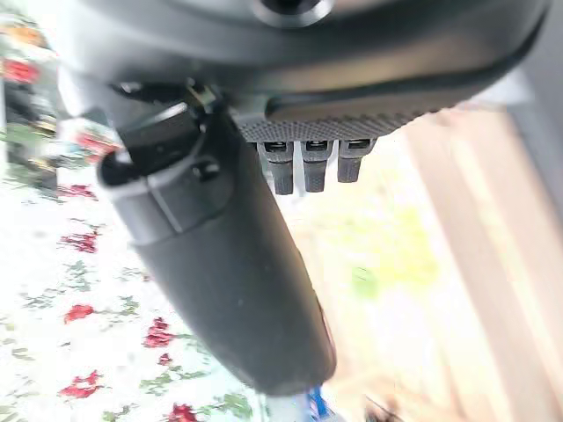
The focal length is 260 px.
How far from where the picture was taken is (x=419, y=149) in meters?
0.24

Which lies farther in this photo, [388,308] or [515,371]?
[388,308]

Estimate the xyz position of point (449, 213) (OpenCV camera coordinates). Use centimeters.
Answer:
(14.8, -0.4, 22.5)

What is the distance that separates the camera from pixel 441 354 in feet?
1.11

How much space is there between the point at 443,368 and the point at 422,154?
0.28m

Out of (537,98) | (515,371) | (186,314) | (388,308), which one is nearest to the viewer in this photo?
(186,314)

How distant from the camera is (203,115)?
0.174 ft

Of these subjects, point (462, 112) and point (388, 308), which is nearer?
point (462, 112)

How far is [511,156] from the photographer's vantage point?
23.5 cm

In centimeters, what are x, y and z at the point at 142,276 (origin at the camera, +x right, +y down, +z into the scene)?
(-53.6, 23.1, 104.7)

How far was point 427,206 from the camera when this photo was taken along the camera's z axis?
0.22m

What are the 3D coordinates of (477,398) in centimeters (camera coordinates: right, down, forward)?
(23.1, 20.9, 29.8)

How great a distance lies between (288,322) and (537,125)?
0.33m

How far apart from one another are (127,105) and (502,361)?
10.83 inches

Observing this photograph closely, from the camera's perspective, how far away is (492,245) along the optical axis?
0.22m

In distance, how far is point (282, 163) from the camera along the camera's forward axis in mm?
157

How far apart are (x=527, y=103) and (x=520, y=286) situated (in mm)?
182

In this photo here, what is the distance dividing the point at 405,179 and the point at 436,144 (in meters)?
0.05

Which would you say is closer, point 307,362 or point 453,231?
point 307,362

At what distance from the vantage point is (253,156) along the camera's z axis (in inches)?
2.55

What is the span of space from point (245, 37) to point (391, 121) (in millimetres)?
44

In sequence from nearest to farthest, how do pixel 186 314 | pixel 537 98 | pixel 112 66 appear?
pixel 112 66
pixel 186 314
pixel 537 98

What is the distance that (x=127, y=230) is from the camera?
58 mm
